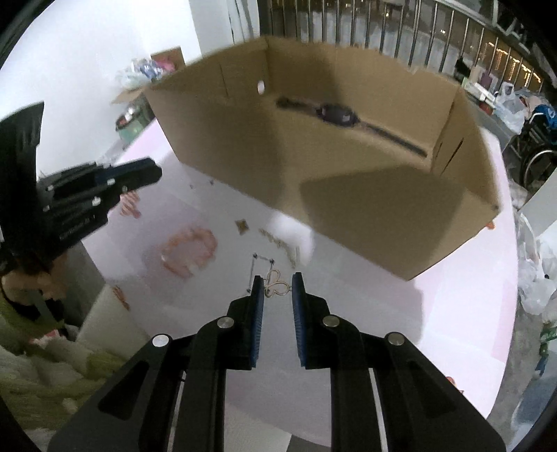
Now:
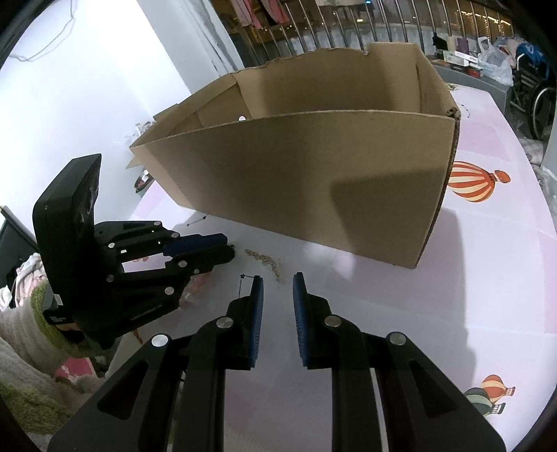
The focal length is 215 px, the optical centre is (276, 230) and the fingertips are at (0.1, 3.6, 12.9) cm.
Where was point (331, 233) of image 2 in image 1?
[341, 231]
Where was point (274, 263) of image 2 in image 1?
[280, 246]
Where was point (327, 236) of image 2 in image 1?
[336, 232]
